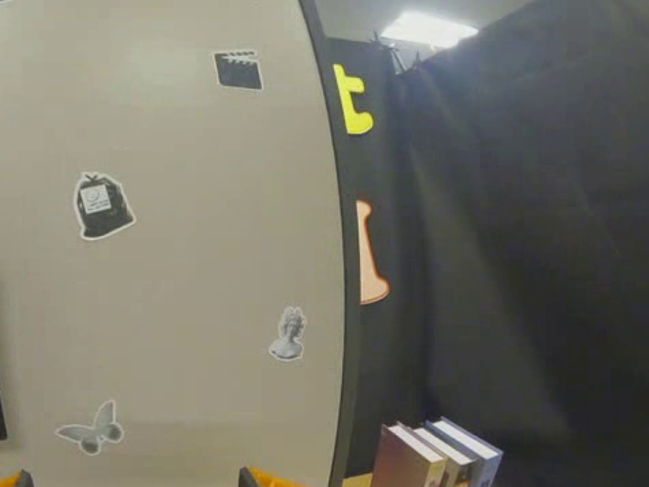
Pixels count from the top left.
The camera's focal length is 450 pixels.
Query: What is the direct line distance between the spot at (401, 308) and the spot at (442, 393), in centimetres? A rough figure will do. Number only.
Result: 30
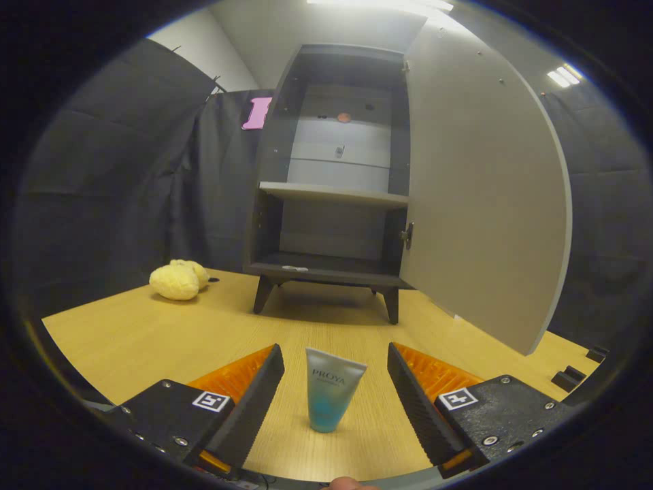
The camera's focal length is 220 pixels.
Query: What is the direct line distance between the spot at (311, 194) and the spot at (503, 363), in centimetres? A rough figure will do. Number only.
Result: 55
